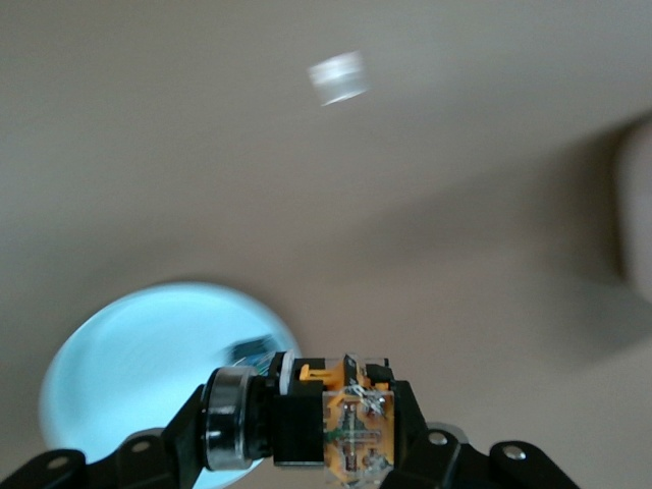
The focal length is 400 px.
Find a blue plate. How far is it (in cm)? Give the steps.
Position in the image: (122, 346)
Edge pixels: (40, 418), (254, 300)
Size in pixels = √((254 - 40)² + (418 - 300)²) = 244 px
Physical size ≈ 19.0 cm
Depth = focal length · physical size / size in pixels = 400 · 19.0 / 244 = 31.1 cm
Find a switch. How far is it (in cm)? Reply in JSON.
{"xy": [341, 423], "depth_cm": 13.2}
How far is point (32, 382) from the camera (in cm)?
29.9
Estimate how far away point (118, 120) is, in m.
0.270
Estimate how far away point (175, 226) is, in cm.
29.6
